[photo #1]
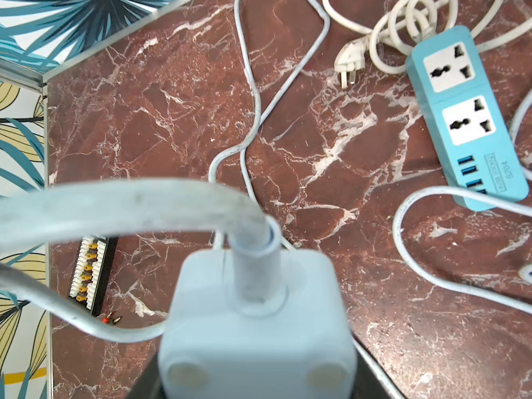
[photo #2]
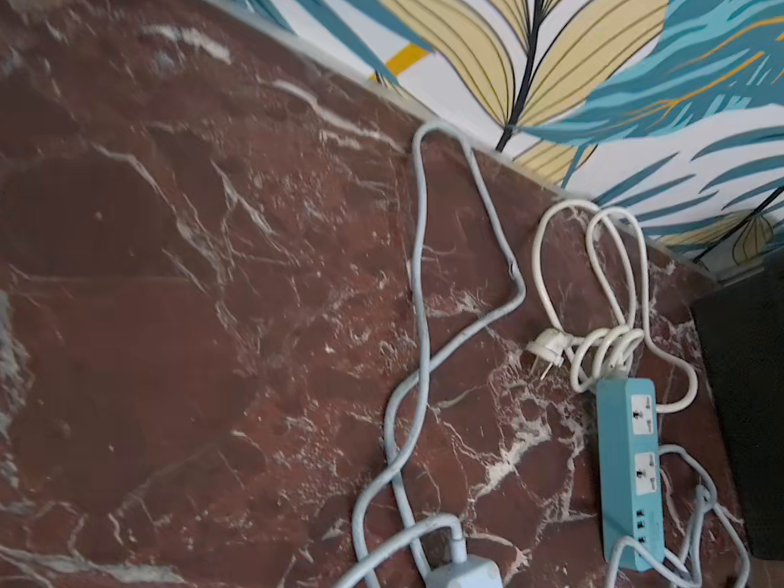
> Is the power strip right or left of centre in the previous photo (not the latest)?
right
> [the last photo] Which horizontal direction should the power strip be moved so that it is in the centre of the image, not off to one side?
left
